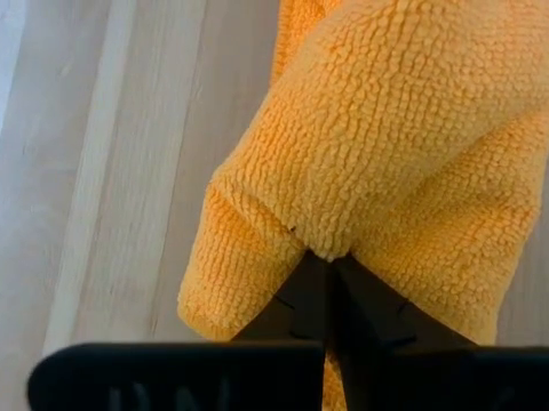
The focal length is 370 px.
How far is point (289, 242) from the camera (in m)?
0.091
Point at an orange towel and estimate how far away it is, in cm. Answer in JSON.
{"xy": [382, 169], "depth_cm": 8.4}
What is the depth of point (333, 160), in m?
0.084
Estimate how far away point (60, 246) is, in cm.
14.2
